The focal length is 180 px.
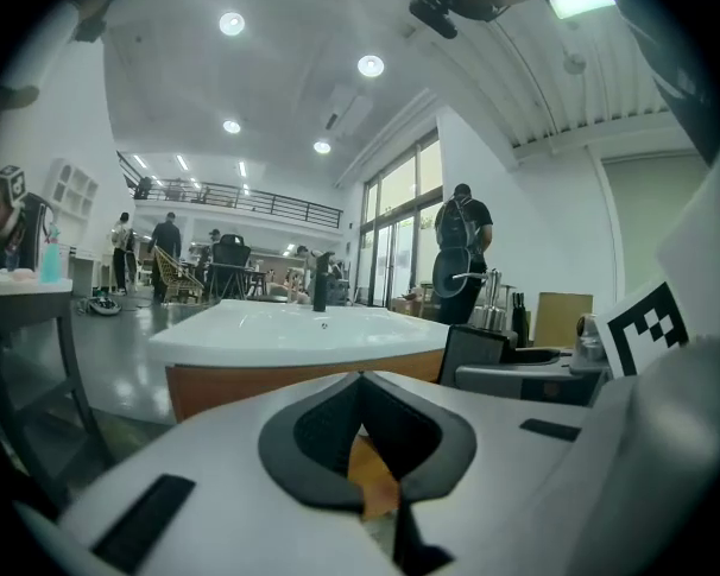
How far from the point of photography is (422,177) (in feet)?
12.227

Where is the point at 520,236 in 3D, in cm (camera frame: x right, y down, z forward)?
(202.3, -63.9, 177.4)

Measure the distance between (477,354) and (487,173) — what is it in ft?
10.492

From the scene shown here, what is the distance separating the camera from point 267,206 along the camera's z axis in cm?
537.3

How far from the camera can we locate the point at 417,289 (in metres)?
2.822

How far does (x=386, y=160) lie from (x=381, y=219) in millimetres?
1970

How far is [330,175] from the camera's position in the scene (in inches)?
239.36

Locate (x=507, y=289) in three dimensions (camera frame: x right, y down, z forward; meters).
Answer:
(1.639, 0.015, 1.671)

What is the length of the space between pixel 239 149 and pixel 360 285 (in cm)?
611.0

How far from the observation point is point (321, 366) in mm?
221

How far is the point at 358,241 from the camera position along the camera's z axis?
589.3cm

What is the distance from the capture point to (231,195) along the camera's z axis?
15.667 feet

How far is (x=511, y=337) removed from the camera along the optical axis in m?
0.133

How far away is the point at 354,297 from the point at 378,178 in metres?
4.036

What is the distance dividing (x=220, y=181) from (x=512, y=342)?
24.129 feet

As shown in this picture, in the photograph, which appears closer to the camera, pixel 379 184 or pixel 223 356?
pixel 223 356

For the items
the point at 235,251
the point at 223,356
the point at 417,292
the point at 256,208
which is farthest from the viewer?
the point at 256,208

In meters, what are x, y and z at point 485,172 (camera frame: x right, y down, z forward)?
(1.907, -1.746, 2.125)

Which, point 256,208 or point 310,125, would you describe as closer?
point 310,125

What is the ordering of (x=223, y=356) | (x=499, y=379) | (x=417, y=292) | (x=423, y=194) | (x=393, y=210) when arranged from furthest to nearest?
1. (x=393, y=210)
2. (x=423, y=194)
3. (x=417, y=292)
4. (x=223, y=356)
5. (x=499, y=379)

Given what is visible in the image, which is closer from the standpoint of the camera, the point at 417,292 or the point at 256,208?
the point at 417,292

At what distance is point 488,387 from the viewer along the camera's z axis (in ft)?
0.365

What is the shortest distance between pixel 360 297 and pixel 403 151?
461.1cm
